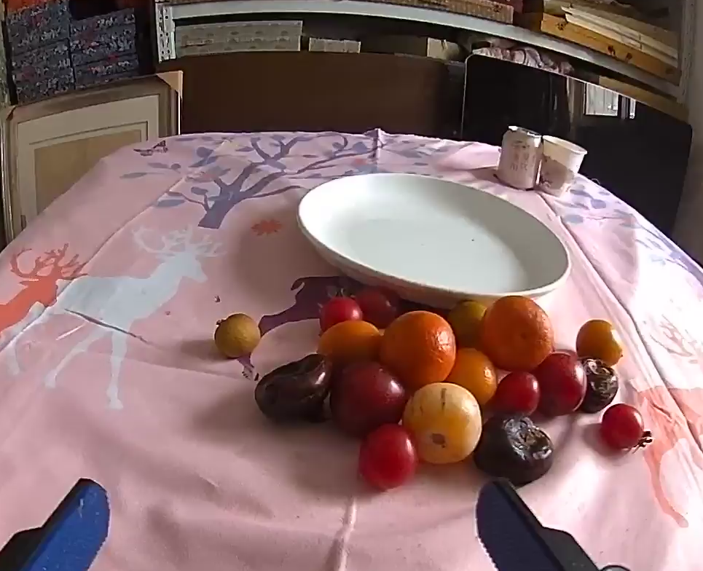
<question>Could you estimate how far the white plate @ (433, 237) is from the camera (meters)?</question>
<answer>I'd estimate 0.451 meters.</answer>
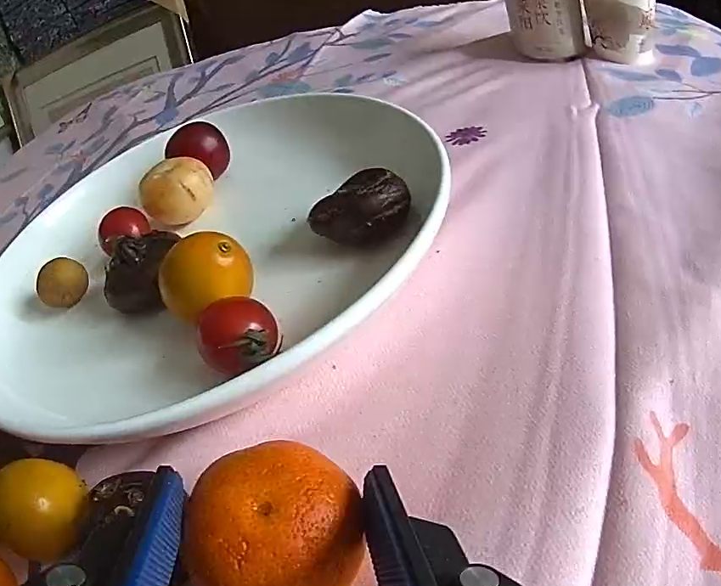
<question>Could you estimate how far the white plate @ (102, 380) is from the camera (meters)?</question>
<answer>I'd estimate 0.203 meters.</answer>
